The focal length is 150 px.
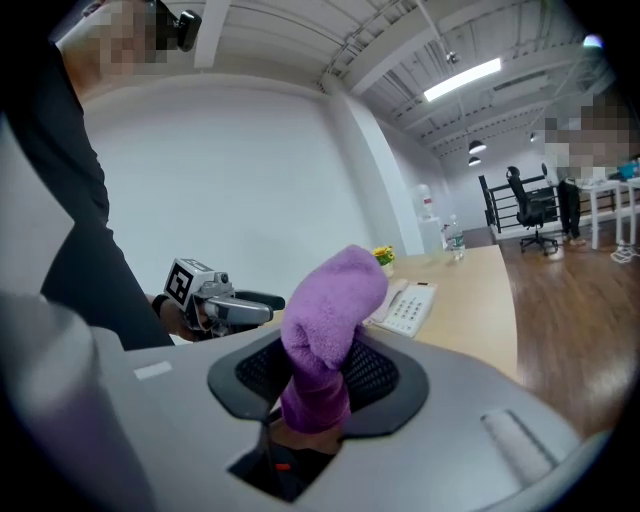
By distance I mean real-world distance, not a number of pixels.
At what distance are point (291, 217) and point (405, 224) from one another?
1.142m

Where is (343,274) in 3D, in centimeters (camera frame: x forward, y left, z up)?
(9.7, -1.5, -1.4)

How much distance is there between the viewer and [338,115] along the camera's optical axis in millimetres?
1319

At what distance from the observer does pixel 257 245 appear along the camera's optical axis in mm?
859

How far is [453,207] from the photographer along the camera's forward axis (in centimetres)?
416.5

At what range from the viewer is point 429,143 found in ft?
10.690

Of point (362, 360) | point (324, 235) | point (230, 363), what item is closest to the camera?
point (230, 363)

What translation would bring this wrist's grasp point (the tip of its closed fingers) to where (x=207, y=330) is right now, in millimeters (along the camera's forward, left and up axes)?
(73, 161, -63)

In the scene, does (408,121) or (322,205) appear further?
(408,121)

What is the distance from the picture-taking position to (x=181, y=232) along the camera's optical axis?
628 mm

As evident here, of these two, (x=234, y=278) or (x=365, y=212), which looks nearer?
(x=234, y=278)

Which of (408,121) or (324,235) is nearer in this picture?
(324,235)

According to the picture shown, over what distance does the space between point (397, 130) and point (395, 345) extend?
4.117 m

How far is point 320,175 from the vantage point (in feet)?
3.907

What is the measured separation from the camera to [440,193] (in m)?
3.628

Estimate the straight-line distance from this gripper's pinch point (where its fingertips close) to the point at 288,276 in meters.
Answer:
0.870

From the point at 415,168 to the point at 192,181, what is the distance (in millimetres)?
3899

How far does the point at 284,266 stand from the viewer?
0.939 m

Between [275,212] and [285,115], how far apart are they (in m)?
0.975

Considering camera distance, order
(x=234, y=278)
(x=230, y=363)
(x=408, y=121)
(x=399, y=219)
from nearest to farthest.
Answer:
(x=230, y=363) → (x=234, y=278) → (x=399, y=219) → (x=408, y=121)

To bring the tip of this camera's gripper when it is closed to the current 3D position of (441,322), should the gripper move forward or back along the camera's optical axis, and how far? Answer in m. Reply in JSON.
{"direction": "forward", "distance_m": 0.240}

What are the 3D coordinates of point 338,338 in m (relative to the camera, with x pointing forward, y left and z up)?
(0.077, -0.010, -0.048)

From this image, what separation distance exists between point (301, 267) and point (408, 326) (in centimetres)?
74.7

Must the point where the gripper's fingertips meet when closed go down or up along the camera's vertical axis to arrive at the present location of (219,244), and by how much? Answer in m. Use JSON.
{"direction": "up", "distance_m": 0.097}

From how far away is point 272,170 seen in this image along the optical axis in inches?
37.68

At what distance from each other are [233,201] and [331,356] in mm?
963

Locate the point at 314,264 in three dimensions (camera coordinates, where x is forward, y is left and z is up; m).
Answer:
(1.065, 0.044, -0.085)
